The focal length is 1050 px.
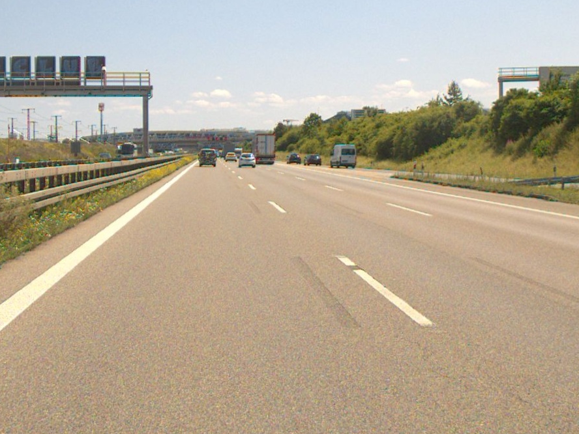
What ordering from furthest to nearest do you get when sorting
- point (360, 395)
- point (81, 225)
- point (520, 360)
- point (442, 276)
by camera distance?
point (81, 225) > point (442, 276) > point (520, 360) > point (360, 395)

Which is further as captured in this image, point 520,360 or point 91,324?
point 91,324

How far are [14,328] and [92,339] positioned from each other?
2.78 ft

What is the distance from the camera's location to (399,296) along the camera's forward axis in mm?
11502

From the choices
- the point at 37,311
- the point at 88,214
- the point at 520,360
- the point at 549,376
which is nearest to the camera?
the point at 549,376

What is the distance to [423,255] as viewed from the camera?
16055mm

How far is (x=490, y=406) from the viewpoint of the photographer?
6591 mm

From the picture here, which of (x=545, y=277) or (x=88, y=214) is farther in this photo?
(x=88, y=214)

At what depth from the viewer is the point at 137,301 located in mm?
10998

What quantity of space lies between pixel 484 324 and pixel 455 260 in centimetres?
582

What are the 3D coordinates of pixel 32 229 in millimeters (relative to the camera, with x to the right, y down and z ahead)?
(-4054, 188, 16422)

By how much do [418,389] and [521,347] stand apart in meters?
1.93

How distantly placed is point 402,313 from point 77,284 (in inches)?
156

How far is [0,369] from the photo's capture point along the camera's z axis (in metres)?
7.34

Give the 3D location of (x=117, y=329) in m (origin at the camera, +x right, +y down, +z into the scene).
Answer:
(-1.49, 0.92, 9.10)

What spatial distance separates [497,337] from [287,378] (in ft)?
8.22

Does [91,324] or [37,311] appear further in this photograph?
[37,311]

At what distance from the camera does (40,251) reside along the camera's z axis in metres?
15.9

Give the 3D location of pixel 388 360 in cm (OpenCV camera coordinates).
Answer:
(74, 103, 808)

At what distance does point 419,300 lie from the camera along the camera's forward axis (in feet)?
36.8

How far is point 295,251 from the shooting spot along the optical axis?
54.5ft

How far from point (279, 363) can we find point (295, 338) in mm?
1160

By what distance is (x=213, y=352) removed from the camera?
8134 millimetres
